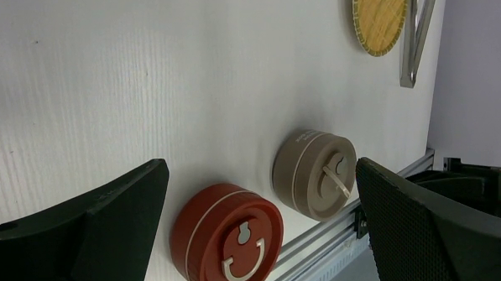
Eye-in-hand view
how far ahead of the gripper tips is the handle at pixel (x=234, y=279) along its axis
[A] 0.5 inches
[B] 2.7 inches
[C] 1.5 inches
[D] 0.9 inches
[A] 0.5 inches
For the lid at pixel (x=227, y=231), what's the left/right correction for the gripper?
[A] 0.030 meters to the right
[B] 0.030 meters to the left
[B] 0.030 meters to the left
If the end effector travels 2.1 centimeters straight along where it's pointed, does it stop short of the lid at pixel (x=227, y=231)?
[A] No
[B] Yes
[B] Yes
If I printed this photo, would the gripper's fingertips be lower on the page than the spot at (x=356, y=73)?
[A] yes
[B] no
[A] yes
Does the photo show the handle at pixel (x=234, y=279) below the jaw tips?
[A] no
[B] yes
[B] yes
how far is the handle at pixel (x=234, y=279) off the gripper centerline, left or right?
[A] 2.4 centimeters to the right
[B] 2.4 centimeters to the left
[B] 2.4 centimeters to the left
